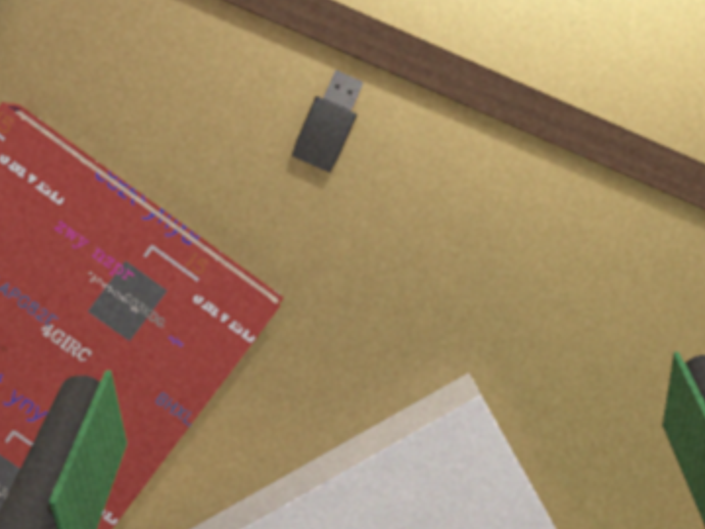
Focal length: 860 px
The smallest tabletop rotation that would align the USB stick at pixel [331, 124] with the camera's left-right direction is 66 deg.
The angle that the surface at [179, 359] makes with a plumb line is 90 deg.
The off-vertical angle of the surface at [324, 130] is 90 deg.
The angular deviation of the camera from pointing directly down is 9 deg.
